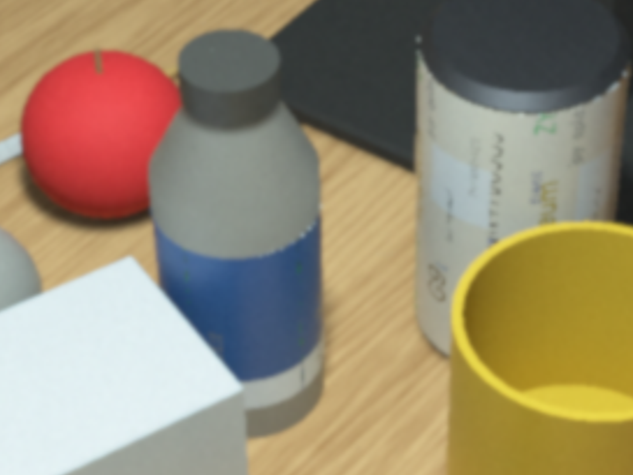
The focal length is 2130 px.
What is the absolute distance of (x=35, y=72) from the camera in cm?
84.4

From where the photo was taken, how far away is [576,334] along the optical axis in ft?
2.274

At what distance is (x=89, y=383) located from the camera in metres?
0.635

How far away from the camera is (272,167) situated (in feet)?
2.081

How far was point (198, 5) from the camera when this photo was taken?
0.874 m

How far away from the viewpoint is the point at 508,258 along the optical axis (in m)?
0.660

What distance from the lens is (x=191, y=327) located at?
0.651 m

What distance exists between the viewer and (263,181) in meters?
0.634
